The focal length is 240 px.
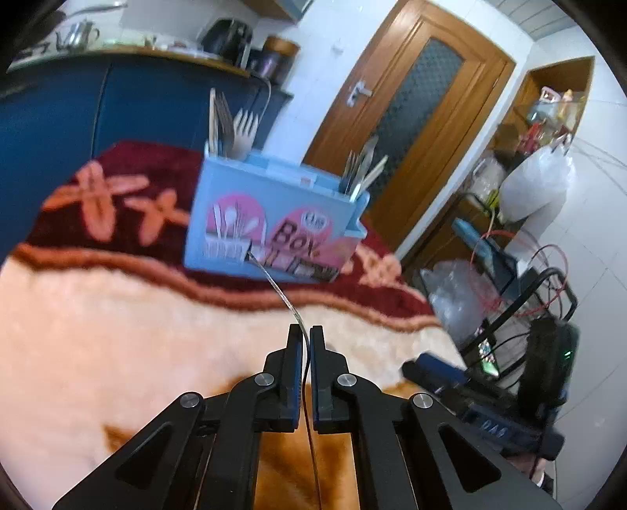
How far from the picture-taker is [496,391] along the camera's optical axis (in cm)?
15.6

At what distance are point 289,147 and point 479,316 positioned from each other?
1465mm

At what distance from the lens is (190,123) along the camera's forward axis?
71.9cm

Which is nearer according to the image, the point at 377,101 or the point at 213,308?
the point at 213,308

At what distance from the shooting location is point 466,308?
46.1 cm

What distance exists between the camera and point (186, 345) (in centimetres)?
15.7

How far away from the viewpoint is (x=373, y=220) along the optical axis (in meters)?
1.55

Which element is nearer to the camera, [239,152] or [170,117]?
[239,152]

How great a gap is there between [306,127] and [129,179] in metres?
1.38

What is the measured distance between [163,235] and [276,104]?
1406 millimetres

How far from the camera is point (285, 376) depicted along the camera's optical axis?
3.27 inches

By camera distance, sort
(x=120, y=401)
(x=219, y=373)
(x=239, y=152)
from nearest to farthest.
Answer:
(x=120, y=401) → (x=219, y=373) → (x=239, y=152)

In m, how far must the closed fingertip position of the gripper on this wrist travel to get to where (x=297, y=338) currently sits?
0.02

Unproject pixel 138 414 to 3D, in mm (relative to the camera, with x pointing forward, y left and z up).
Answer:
(103, 107, -92)

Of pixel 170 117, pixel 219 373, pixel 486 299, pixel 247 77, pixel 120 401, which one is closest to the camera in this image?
pixel 120 401

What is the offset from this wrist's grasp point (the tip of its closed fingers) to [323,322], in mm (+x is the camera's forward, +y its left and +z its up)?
(110, -16, -20)

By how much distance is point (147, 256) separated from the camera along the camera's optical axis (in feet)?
0.64

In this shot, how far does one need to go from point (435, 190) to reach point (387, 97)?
2.144ft

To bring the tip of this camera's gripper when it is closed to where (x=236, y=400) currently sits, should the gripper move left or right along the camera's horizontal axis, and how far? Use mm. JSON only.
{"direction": "left", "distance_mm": 22}

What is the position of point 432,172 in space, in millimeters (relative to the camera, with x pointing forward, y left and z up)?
(1286, -772, 597)

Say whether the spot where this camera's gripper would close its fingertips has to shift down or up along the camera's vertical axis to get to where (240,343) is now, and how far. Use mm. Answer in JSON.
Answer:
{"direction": "down", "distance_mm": 25}

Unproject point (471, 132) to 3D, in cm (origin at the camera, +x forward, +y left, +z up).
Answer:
(107.0, -101.6, 84.8)

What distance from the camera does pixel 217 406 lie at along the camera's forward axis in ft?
0.22

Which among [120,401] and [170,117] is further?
[170,117]

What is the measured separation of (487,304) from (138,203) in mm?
714

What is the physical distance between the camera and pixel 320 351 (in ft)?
0.32

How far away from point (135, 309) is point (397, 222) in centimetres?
158.0
